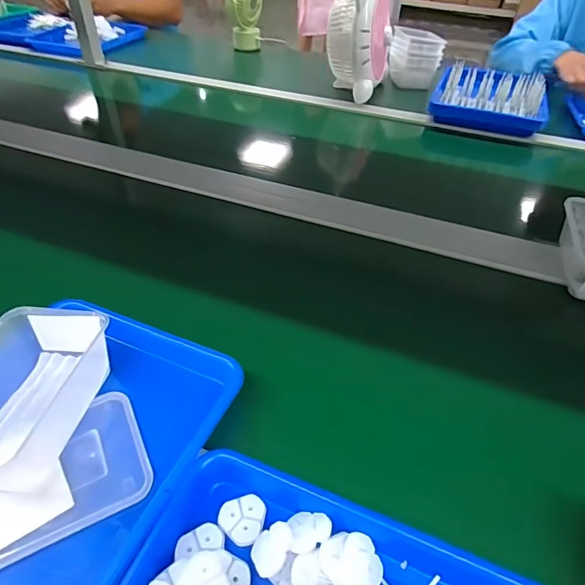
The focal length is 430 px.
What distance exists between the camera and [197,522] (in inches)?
13.62

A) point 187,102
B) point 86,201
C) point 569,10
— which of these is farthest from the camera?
point 187,102

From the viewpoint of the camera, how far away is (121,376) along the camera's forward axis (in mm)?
466

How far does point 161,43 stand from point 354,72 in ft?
4.141

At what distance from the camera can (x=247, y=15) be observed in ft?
4.408

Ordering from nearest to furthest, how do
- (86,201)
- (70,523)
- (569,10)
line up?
1. (70,523)
2. (569,10)
3. (86,201)

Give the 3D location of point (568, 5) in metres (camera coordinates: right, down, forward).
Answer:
(0.771, -0.803, 1.202)

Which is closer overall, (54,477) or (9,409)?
(54,477)

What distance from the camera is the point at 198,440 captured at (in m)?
0.376

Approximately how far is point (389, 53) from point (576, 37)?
0.533 m

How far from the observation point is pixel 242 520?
1.134 feet

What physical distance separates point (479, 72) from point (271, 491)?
1.009 meters

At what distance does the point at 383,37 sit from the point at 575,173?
84.4 centimetres

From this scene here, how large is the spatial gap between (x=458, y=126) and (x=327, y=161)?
37.8 centimetres

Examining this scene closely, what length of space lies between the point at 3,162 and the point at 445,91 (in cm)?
113.3

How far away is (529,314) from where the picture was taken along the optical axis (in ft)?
2.211

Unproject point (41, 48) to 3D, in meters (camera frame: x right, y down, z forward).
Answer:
(-0.790, -0.767, 1.351)

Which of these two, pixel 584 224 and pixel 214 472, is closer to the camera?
pixel 214 472

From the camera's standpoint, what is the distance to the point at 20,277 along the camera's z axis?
4.346ft

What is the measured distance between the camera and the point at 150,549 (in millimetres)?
316

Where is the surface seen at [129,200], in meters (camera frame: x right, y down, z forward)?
(-0.618, -0.351, 1.632)

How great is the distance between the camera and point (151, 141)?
6.677 feet

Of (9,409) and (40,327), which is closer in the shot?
(9,409)
